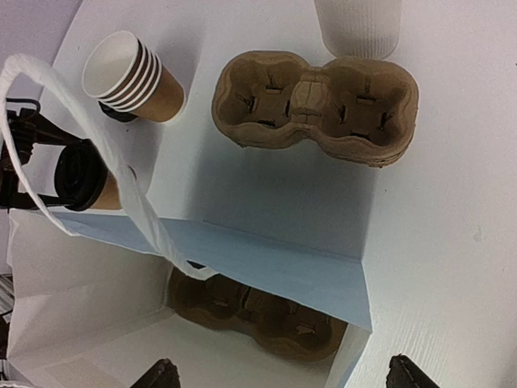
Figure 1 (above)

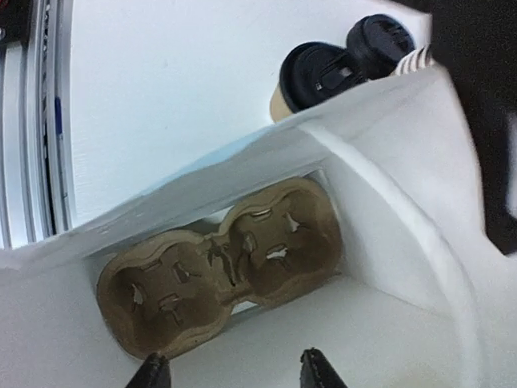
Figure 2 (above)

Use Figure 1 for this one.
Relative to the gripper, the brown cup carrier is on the right.
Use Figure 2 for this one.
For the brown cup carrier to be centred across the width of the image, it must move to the right.
